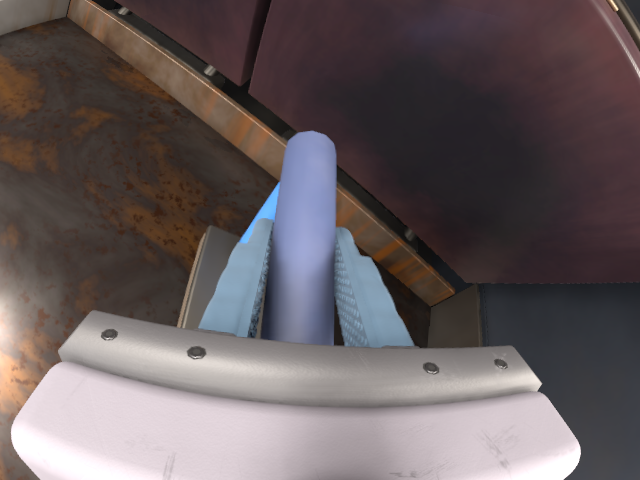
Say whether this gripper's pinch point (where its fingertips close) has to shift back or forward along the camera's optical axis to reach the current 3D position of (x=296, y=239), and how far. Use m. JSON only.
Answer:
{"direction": "back", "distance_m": 0.045}

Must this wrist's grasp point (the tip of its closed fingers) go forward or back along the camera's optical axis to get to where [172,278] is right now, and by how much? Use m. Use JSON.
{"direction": "forward", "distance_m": 0.100}

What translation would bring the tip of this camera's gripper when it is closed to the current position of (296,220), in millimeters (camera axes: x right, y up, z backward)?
(-1, 10, 37)

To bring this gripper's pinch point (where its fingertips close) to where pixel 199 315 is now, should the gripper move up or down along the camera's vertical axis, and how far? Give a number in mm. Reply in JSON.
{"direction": "down", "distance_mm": 60}

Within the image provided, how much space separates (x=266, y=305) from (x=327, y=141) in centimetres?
13.3

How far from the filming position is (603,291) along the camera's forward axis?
0.916ft

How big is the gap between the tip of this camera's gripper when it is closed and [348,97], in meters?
0.175

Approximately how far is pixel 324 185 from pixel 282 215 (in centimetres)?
3.4

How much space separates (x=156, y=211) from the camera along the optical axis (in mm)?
336

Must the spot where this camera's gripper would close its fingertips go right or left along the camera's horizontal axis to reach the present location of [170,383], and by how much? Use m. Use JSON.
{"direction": "left", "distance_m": 0.019}

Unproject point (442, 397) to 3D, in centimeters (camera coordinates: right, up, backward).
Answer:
(2.9, -3.7, -6.4)

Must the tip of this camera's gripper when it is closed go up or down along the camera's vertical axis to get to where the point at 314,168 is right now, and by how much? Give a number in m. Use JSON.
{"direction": "up", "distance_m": 0.046}

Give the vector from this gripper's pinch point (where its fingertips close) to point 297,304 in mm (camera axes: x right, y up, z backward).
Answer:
(2, -29, 68)

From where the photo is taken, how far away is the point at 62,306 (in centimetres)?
21.9

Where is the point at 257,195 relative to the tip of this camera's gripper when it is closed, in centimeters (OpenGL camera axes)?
(-7.9, 6.5, -24.4)

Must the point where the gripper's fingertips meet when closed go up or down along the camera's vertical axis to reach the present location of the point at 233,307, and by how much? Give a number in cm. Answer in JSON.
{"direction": "down", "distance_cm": 2.3}

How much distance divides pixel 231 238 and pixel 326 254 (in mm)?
156

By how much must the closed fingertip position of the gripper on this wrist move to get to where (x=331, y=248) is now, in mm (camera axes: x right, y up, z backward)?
(19, -5, 37)

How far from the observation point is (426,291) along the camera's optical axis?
0.550 metres

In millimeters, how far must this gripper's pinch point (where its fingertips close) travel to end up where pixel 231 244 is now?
108
